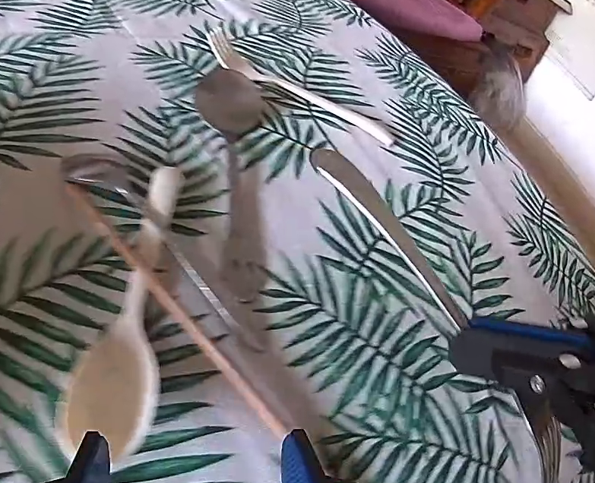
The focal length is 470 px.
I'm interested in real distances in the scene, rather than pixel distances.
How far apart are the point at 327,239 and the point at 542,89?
1.726 meters

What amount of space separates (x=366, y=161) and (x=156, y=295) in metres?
0.174

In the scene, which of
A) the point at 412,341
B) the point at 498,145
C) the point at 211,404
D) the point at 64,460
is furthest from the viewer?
the point at 498,145

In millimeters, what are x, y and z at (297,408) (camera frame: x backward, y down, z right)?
(-182, 68, 1)

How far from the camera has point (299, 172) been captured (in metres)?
0.274

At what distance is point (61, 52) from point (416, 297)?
0.287 metres

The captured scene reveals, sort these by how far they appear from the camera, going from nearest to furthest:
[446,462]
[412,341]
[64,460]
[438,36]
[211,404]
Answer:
[64,460] < [211,404] < [446,462] < [412,341] < [438,36]

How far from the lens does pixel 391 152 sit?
325 millimetres

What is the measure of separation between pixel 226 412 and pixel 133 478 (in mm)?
45

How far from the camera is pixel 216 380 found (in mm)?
178

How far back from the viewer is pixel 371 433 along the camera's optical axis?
0.187m

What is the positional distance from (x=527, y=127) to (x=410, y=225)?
65.48 inches

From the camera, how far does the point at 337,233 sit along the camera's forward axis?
253 millimetres

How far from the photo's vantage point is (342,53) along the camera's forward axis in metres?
0.407

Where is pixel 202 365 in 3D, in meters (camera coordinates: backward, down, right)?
(-0.180, 0.050, -0.038)

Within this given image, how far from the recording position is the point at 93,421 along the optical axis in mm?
146

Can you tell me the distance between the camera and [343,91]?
14.06 inches

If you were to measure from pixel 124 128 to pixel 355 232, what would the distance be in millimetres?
143

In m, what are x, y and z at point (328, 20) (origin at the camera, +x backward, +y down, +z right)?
(-0.457, -0.234, 0.043)

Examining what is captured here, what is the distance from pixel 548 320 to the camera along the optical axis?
0.282m

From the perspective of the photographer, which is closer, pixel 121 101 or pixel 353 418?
pixel 353 418

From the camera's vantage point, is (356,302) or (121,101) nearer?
(356,302)

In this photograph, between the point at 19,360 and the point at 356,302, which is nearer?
the point at 19,360
